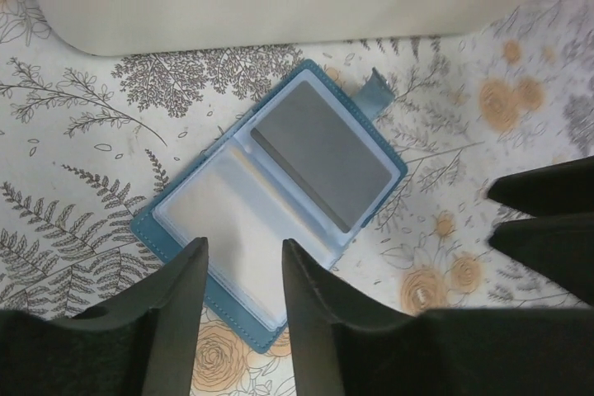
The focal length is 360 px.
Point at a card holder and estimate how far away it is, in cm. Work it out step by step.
Location: (294, 179)
Edge pixels: (217, 142), (337, 258)
Apparent size = sqrt((337 - 217)^2 + (258 - 142)^2) = 167 px
True size: about 10.0 cm
Depth = focal length * true size / apparent size = 360 * 10.0 / 167 = 21.6 cm
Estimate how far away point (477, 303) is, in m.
0.25
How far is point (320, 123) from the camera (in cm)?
22.2
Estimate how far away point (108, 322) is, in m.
0.06
